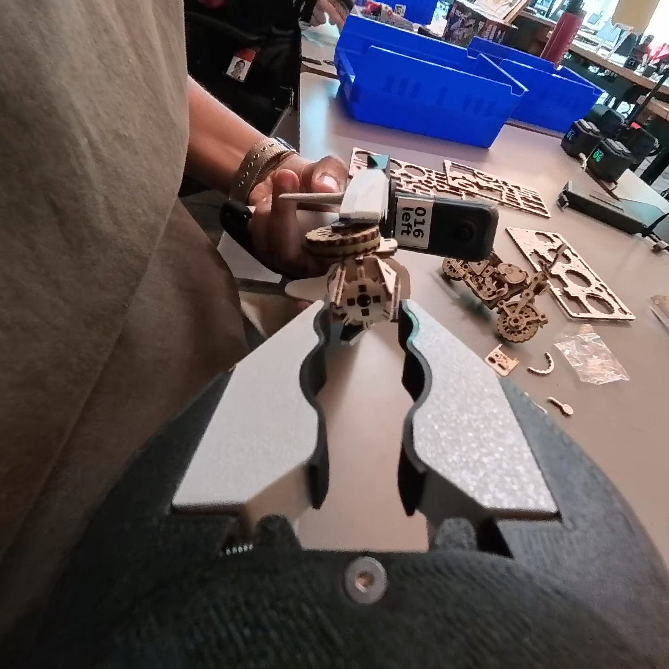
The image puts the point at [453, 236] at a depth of 11 inches.
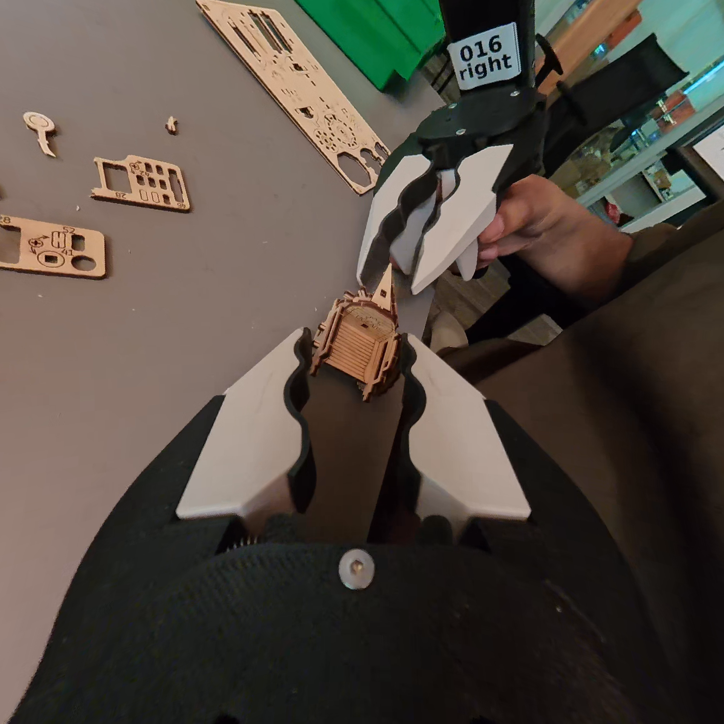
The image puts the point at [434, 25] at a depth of 11 inches.
